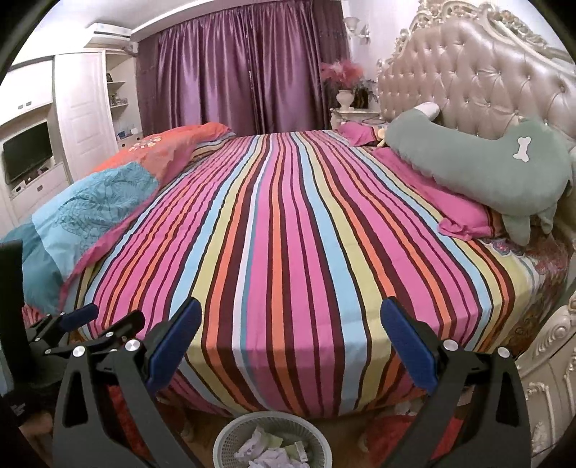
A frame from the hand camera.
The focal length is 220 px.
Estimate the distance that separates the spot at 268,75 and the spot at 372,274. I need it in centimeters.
approximately 280.7 centimeters
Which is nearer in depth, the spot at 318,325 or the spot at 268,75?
the spot at 318,325
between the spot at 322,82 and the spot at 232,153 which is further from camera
the spot at 322,82
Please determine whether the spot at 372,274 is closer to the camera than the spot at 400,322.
no
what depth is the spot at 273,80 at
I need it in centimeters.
approximately 223.4 centimeters
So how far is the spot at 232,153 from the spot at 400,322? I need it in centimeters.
approximately 124.4 centimeters
